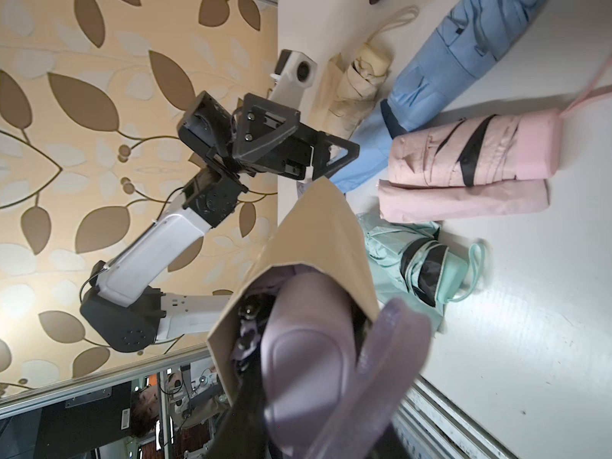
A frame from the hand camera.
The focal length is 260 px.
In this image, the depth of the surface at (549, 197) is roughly 23.7 centimetres.
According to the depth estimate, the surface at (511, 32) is 23.9 centimetres from the camera.
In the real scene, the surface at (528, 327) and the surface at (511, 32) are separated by 26.1 centimetres, point to point.
